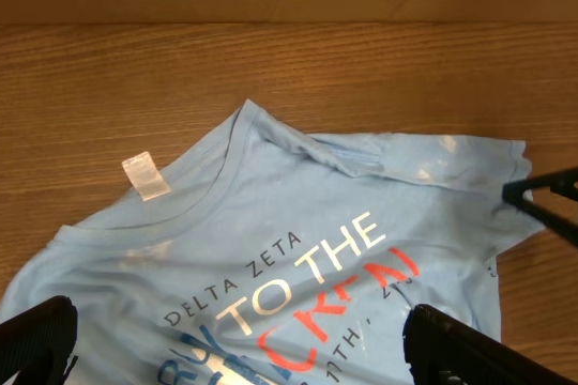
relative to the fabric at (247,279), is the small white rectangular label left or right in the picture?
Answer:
left
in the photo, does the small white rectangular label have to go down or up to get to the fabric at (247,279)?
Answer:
down
